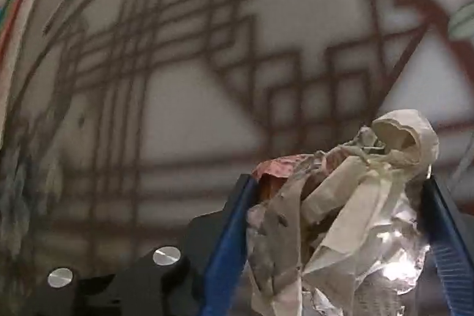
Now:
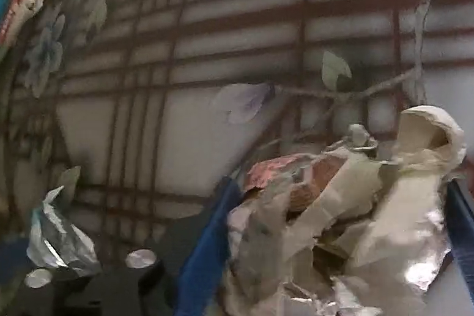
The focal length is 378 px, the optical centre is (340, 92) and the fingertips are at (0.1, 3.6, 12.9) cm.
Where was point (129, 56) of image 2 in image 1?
[93, 245]
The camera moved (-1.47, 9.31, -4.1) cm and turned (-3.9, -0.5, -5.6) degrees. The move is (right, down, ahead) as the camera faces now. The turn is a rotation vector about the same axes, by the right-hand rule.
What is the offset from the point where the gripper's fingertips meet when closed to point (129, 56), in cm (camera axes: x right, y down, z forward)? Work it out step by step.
Match in image 1: (93, 245)
Lens distortion: too large to triangulate
Depth by eye ≈ 23.1 cm
Right of the camera ≈ -14.6 cm
Down from the camera ≈ -2.5 cm
From the fingertips = (right, down, depth) − fingertips = (-14.6, -2.5, 23.1) − (0.1, 3.6, 12.9) = (-14.7, -6.1, 10.2) cm
Between the fingers? no
